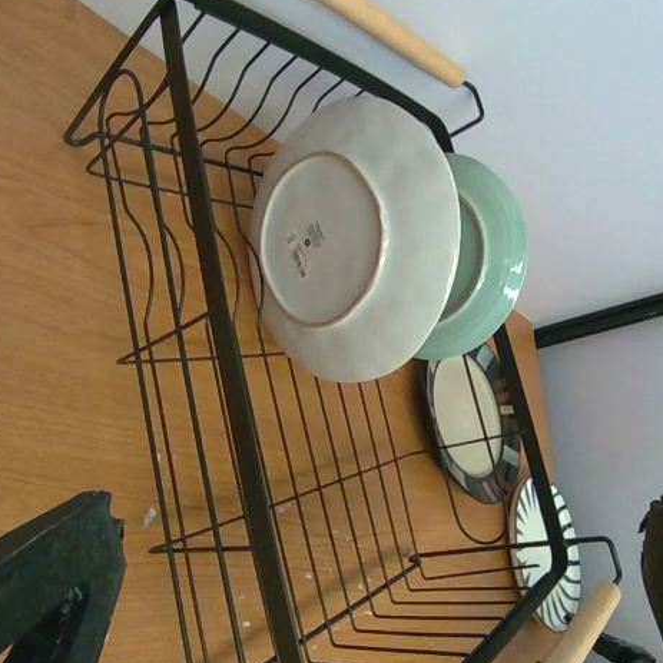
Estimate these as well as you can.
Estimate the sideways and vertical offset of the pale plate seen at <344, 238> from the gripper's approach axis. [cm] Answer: Left 2.7 cm; down 4.0 cm.
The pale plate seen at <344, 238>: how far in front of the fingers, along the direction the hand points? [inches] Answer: 12.5 in.
